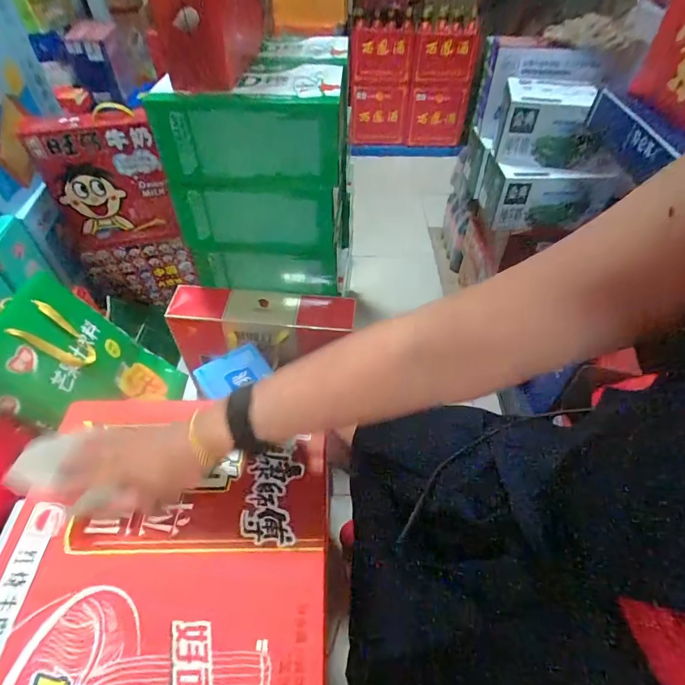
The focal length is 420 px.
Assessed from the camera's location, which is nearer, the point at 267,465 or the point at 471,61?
the point at 267,465

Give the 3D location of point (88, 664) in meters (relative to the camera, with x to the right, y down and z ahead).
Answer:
(-0.205, 0.259, 0.336)

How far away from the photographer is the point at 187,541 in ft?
1.313

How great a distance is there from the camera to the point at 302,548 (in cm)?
39.7

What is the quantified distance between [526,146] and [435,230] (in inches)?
34.95

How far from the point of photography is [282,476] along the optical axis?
0.443 meters

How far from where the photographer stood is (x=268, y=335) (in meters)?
0.944

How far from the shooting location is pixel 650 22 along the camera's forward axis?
93.0 cm

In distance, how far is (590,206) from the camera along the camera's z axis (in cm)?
104.4

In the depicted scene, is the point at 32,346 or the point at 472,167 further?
the point at 472,167

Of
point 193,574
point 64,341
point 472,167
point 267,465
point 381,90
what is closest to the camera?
point 193,574

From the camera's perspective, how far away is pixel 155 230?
1105 mm

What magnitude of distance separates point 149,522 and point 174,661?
0.396ft

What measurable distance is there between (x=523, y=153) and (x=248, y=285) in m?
0.751

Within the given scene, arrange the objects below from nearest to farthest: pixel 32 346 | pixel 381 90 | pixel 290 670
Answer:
pixel 290 670 → pixel 32 346 → pixel 381 90

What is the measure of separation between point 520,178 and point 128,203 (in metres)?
0.969

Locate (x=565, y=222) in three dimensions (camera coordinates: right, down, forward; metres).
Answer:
(0.580, -0.311, 1.081)

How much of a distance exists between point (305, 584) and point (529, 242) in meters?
1.061

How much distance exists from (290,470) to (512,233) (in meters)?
0.944

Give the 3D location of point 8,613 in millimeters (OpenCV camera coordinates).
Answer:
(-286, 232, 357)

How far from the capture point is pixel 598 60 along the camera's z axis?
3.143ft

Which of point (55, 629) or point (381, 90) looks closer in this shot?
point (55, 629)

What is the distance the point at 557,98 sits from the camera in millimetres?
944
